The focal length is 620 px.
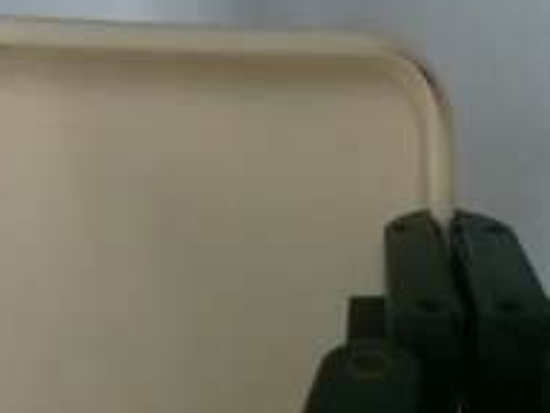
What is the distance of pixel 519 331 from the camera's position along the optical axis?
7.2 centimetres

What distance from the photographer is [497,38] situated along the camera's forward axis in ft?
0.472

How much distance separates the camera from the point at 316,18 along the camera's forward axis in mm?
171

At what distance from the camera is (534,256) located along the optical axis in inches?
5.38

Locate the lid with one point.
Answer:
(75, 279)

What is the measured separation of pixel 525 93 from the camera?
5.50 inches

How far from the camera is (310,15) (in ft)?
0.563
